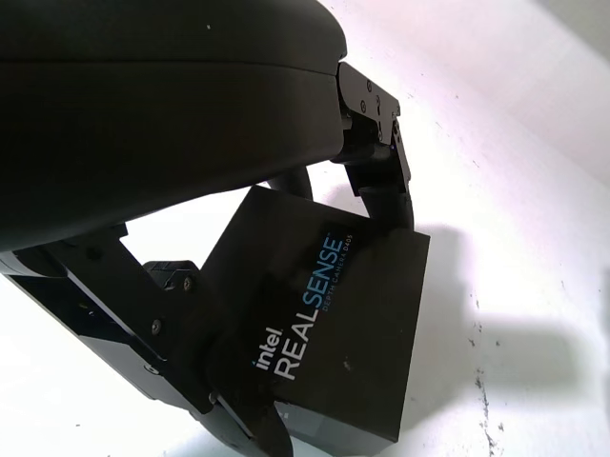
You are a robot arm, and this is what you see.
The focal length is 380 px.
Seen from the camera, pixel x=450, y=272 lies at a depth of 324 millimeters.
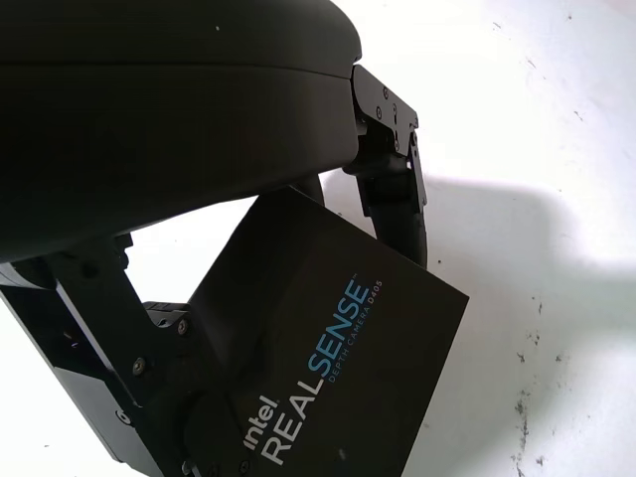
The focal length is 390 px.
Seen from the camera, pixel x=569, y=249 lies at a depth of 289 millimeters.
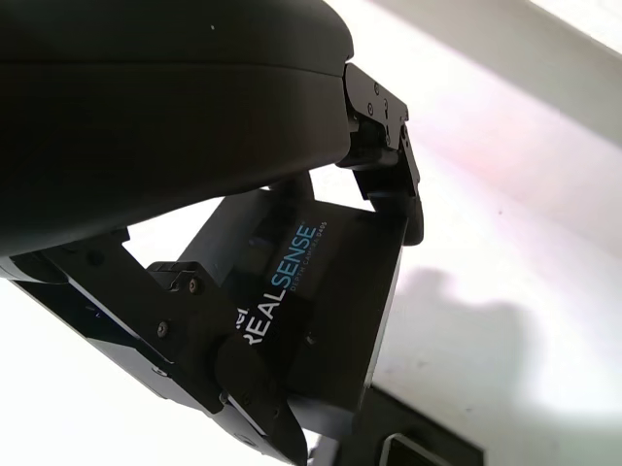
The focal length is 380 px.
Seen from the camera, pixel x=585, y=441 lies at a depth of 330 millimeters.
